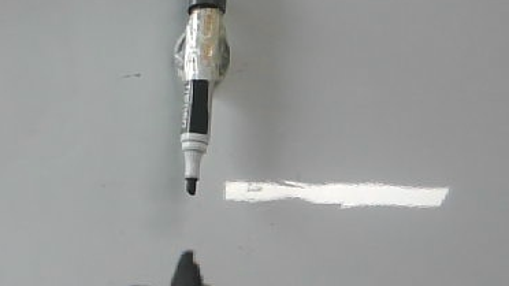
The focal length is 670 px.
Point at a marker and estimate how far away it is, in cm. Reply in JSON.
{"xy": [200, 67], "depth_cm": 34.1}
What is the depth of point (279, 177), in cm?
36.0
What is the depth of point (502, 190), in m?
0.358
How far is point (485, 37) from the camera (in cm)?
36.8
